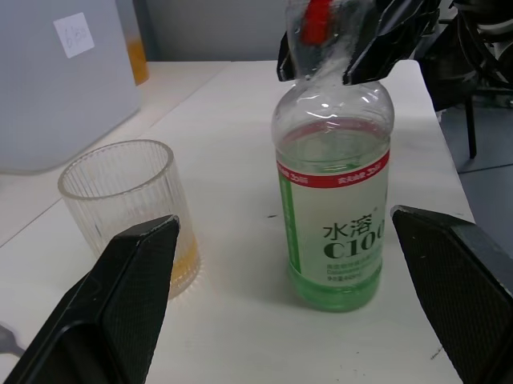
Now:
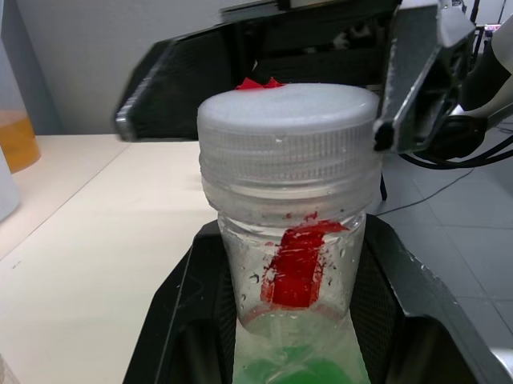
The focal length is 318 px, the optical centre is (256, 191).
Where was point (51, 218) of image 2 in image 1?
[164, 118]
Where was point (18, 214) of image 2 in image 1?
[139, 115]
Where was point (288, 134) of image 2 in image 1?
out of view
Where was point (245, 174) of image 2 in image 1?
out of view
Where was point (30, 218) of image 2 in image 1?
[148, 118]
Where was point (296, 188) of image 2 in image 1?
out of view
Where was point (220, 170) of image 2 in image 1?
out of view
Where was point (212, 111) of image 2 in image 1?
out of view
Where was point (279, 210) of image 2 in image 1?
out of view
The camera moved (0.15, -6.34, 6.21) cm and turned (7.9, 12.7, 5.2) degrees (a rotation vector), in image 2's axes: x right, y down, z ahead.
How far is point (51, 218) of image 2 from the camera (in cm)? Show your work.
In image 1: (164, 118)
Lens distortion: small
Without the rotation = (164, 118) rotated by (-7.9, -12.7, -5.2) degrees = (79, 171)
Shift in y = 171 - 218 = -47 px
Pixels from centre = 171 - 191 = -20 px
Depth = (focal length * move down - pixels from centre * move ahead) / shift = (318 * (-6.34) - (-20) * 6.21) / (-47) = (-2016.12 - (-124.2)) / (-47) = -1891.92 / (-47) = 40.3 cm
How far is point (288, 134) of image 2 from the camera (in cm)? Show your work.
In image 1: out of view, so can't triangulate
Estimated depth ≈ 5.2 cm
